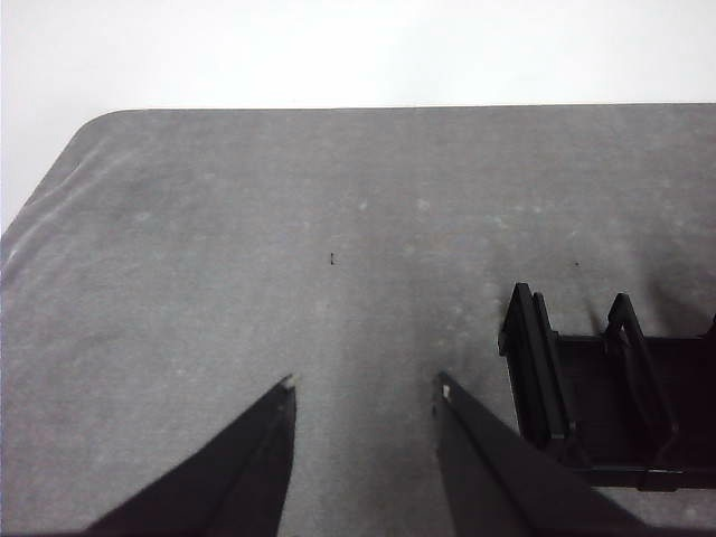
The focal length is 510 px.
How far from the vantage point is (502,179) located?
1.917 ft

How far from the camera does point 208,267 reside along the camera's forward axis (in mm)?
502

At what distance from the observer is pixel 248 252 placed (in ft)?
1.691

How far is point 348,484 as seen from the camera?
35.6cm

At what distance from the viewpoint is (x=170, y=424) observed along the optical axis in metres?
0.390

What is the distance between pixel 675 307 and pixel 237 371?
0.385 meters

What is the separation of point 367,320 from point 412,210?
0.155 metres

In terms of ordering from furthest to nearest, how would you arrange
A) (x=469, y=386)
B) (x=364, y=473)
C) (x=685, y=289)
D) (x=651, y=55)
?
(x=651, y=55)
(x=685, y=289)
(x=469, y=386)
(x=364, y=473)

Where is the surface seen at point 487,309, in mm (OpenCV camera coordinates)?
(109, 36, 458)

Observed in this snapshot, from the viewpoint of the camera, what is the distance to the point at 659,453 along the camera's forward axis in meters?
0.323

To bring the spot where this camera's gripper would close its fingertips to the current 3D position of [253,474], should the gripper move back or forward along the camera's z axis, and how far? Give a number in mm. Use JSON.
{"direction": "back", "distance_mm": 35}

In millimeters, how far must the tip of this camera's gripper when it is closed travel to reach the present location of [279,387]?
23

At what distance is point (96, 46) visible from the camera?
0.653 m

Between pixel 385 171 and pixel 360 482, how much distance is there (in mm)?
363

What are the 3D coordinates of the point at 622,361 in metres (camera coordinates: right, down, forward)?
(0.196, 0.071, 0.391)

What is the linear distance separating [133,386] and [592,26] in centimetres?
64.1

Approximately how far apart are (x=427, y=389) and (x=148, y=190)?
1.310ft

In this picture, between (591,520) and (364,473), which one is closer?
(591,520)

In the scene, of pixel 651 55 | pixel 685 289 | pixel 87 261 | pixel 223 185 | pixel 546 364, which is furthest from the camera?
pixel 651 55

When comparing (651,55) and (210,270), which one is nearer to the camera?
(210,270)

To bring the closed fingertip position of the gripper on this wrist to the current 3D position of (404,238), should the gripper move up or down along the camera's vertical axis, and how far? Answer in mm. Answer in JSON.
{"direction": "up", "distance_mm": 61}

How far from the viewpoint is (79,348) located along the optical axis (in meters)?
0.440

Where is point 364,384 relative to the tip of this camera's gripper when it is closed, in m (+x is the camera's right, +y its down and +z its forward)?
(-0.003, 0.063, 0.286)

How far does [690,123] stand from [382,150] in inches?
15.66

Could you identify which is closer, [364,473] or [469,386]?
[364,473]

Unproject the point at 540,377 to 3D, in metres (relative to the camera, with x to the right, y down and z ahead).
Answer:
(0.109, 0.068, 0.320)

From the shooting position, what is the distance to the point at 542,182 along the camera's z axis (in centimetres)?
57.9
